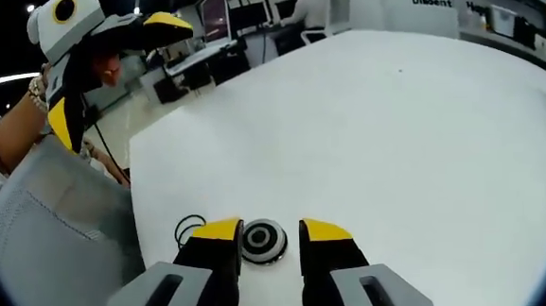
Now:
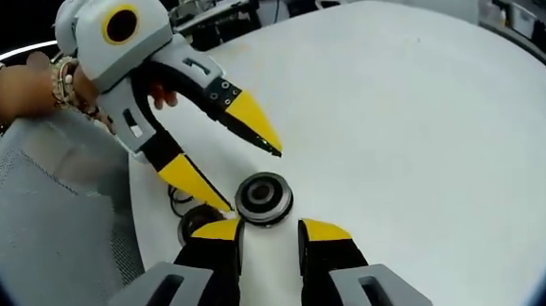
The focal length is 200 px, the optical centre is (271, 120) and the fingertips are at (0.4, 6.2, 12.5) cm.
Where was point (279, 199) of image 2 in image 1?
[275, 242]
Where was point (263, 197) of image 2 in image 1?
[261, 241]
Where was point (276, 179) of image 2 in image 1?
[271, 225]
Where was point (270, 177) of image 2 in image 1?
[265, 223]
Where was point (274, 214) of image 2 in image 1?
[272, 254]
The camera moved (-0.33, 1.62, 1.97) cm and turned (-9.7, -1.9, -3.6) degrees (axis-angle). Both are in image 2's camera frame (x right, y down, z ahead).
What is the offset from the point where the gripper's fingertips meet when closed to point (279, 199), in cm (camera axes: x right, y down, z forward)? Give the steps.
In image 1: (275, 242)
Lens distortion: too large to triangulate
Depth by eye ≈ 13.3 cm
Right of the camera ≈ 0.6 cm
Down from the camera ≈ 5.6 cm
Offset = (right, down, depth) - fingertips = (0.6, 5.6, 13.3) - (0.4, 6.2, 12.5) = (0.2, -0.6, 0.8) cm
Between the fingers? maybe
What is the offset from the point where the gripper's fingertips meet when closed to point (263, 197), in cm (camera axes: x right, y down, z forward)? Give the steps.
In image 1: (261, 241)
Lens distortion: too large to triangulate
Depth by eye ≈ 13.6 cm
Right of the camera ≈ -0.6 cm
Down from the camera ≈ 5.5 cm
Offset = (right, down, depth) - fingertips = (-0.6, 5.5, 13.6) - (0.4, 6.2, 12.5) = (-1.0, -0.7, 1.1) cm
Between the fingers? maybe
